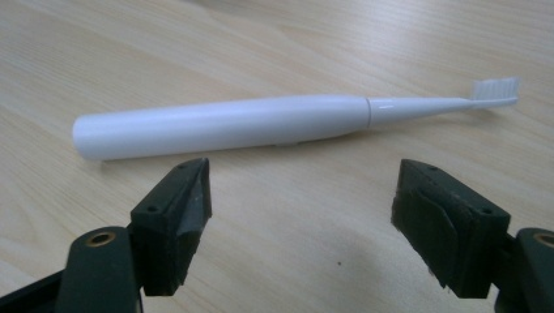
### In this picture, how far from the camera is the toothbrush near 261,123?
145 millimeters

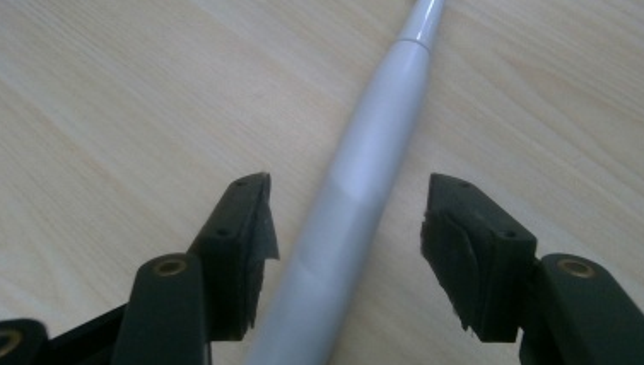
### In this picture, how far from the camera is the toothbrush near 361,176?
137 millimeters

